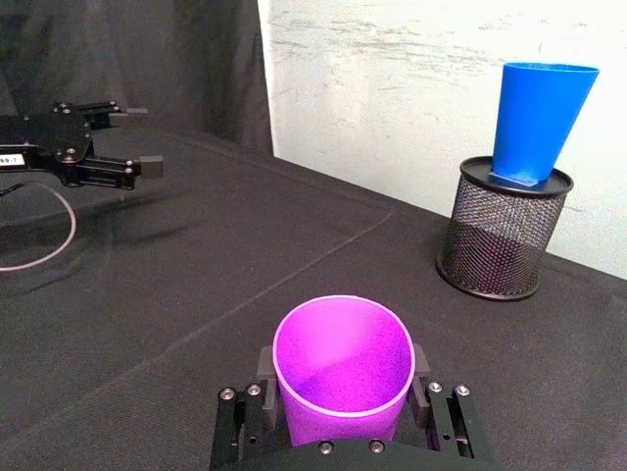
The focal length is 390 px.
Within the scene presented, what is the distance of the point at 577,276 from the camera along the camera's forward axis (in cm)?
35.5

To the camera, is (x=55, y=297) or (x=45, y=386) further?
(x=55, y=297)

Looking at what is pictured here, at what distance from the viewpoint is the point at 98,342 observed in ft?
0.890

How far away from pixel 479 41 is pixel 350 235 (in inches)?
16.95

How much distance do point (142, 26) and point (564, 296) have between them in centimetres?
83.8

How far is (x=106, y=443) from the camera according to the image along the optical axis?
8.15 inches

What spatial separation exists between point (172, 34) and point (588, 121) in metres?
0.769

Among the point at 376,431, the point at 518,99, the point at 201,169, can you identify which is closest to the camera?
the point at 376,431

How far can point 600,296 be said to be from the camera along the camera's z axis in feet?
1.075

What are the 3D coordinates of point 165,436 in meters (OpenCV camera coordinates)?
(-0.082, 0.111, 0.211)

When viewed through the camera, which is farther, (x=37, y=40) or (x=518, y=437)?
(x=37, y=40)

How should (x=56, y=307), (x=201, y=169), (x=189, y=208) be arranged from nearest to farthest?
(x=56, y=307), (x=189, y=208), (x=201, y=169)

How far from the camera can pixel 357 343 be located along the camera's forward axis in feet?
0.553

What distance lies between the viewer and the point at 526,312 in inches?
12.21

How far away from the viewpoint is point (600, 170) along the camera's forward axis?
55.2 centimetres

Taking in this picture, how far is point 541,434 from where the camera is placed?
8.53 inches

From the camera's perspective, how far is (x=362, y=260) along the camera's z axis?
372 millimetres

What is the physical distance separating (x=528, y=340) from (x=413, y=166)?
0.545 m

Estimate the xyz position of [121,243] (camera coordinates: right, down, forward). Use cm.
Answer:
(-19.5, 0.8, 39.1)

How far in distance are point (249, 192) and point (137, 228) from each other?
14.8 centimetres

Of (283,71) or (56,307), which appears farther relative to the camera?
(283,71)

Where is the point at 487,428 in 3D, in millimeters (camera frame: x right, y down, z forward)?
(100, 111, 220)

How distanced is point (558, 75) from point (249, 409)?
0.286 metres
